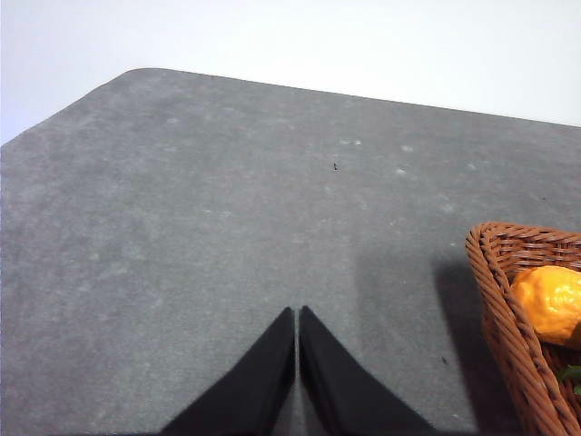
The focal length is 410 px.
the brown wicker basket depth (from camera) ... 0.287 m
